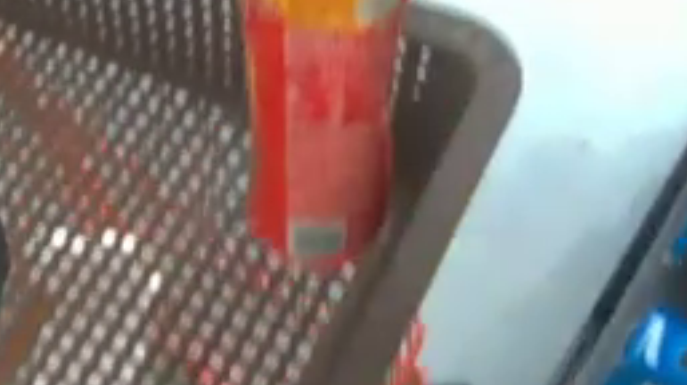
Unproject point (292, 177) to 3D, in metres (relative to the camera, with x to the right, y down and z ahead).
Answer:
(-0.019, -0.005, 0.340)

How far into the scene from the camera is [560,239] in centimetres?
118.4

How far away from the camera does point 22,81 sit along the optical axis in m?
0.46

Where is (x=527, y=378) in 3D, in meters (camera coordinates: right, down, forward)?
(0.227, 0.229, 1.093)

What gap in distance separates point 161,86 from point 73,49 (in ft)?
0.18

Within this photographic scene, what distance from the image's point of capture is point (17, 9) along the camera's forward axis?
473 mm

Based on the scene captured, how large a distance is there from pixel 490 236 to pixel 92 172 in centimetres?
82.4

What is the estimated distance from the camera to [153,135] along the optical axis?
443 mm

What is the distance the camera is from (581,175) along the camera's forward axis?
1.23 metres

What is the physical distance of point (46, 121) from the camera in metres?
0.45

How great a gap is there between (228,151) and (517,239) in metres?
0.81

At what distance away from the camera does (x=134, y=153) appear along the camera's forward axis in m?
0.44

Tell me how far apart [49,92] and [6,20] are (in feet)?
0.18

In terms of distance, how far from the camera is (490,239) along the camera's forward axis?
1188 millimetres

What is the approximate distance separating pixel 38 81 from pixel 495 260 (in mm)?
811

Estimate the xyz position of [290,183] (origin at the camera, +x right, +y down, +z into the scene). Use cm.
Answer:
(-2.0, -0.3, 34.4)

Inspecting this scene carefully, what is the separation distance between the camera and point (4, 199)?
0.43 m
